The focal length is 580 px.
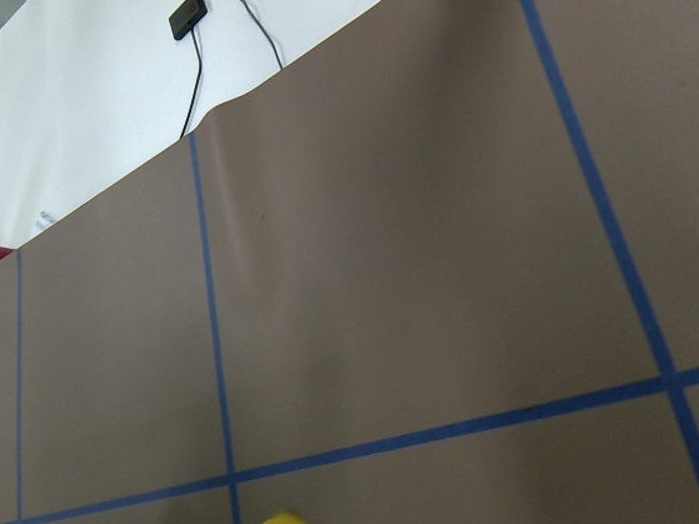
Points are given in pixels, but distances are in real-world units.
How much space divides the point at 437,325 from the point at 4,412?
70.3 centimetres

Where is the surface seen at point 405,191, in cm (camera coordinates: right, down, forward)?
(5.0, -6.3, 51.6)

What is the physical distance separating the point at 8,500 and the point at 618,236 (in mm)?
844

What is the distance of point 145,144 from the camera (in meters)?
0.93

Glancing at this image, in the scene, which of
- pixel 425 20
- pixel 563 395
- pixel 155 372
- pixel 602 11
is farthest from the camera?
pixel 155 372

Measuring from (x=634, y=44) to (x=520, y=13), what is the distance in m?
0.10

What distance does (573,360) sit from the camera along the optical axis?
41.6 centimetres

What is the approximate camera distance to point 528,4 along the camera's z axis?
47.8 centimetres

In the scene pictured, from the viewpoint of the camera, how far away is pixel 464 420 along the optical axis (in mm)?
454

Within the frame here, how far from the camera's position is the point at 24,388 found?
81.8 centimetres

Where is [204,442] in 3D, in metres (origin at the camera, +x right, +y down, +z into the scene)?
(-0.153, 0.190, 0.604)

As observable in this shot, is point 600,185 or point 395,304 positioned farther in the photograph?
point 395,304

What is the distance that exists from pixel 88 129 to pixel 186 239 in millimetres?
511

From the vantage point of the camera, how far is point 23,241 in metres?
1.10

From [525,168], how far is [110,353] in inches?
21.46

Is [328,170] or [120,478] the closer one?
[328,170]

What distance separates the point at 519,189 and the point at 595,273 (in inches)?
3.45

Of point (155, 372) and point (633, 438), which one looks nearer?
point (633, 438)

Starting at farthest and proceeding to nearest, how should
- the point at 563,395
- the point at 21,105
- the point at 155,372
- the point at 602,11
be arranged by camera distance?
the point at 21,105 → the point at 155,372 → the point at 602,11 → the point at 563,395

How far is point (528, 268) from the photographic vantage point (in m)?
0.44

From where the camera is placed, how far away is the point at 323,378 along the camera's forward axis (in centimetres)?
53.4

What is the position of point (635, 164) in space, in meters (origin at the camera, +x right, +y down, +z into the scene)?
(0.203, -0.069, 0.414)

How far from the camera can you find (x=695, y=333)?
0.38 meters
